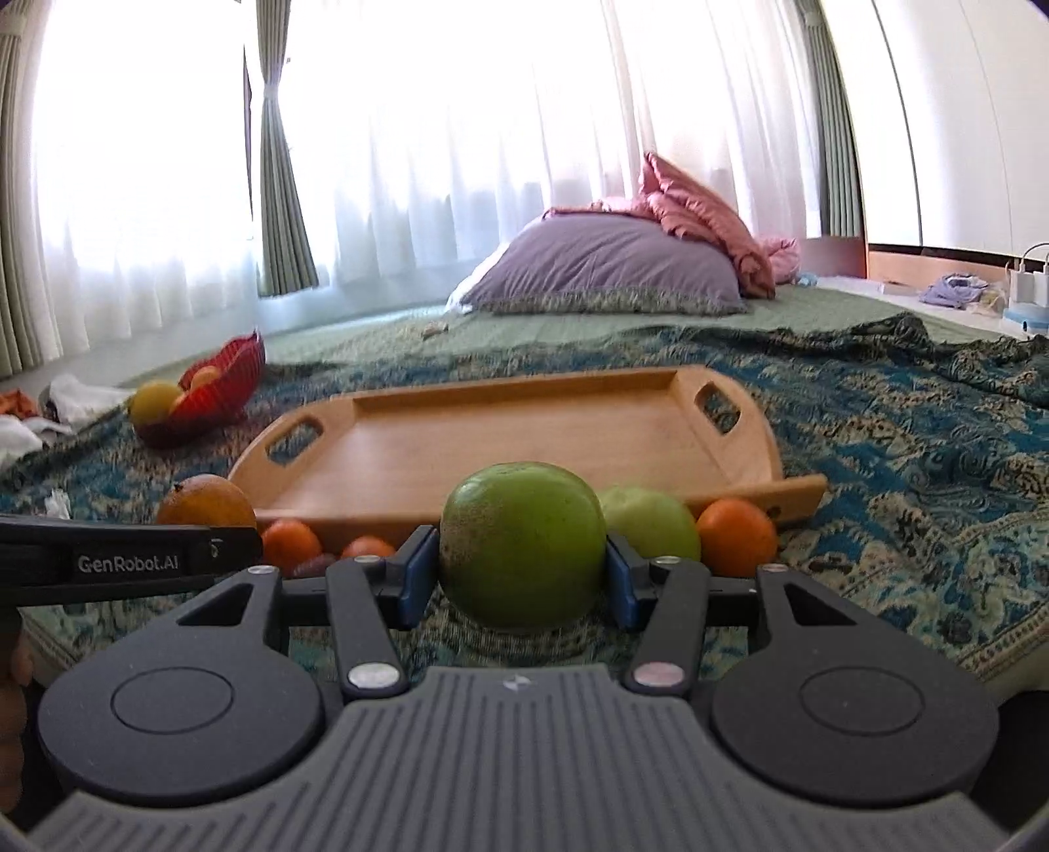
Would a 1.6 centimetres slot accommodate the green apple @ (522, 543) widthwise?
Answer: no
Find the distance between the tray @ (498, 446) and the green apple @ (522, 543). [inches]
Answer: Close to 9.9 inches.
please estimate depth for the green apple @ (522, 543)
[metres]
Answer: The depth is 0.109 metres.
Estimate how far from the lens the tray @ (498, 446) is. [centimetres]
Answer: Looks like 35.9 centimetres.
